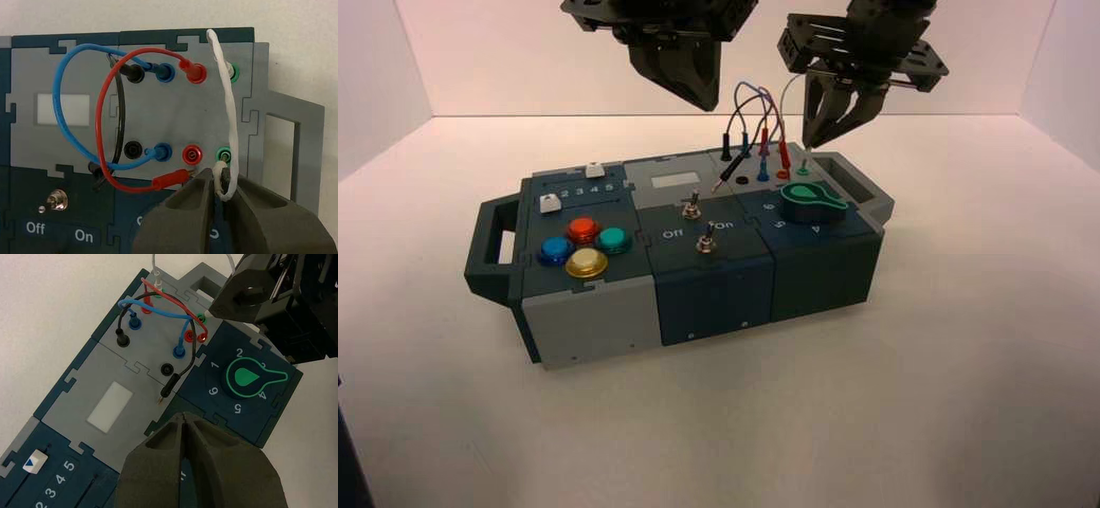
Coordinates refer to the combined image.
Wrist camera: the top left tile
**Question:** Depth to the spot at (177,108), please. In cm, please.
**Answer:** Approximately 19.1 centimeters

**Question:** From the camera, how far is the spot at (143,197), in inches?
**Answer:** Approximately 7.9 inches

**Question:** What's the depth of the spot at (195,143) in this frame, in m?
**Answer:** Approximately 0.187 meters

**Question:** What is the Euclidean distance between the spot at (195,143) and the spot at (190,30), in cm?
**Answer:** Approximately 8.0 centimeters

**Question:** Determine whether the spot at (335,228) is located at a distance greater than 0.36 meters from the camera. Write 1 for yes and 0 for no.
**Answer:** 0

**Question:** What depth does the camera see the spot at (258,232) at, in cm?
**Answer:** Approximately 7.2 centimeters

